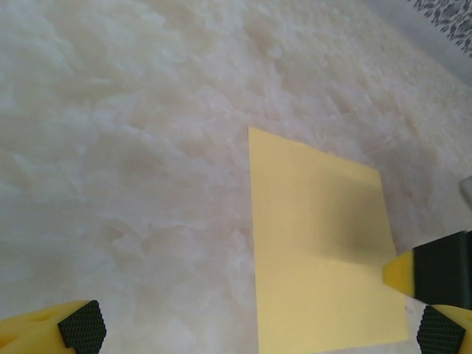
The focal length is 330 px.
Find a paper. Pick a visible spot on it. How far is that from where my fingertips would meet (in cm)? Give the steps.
Where the fingertips would meet: at (261, 319), depth ≈ 9.4 cm
Paper: at (322, 231), depth ≈ 30.3 cm
Forward = object depth - fingertip depth = 30.3 - 9.4 = 20.9 cm
Right of the fingertips ≈ 5.9 cm
Down from the fingertips ≈ -0.6 cm
Straight-line distance = sqrt(forward^2 + right^2 + down^2) = sqrt(20.9^2 + 5.9^2 + (-0.6)^2) = 21.7 cm
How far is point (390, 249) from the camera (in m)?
0.358
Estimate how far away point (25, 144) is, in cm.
18.4
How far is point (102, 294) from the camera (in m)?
0.183
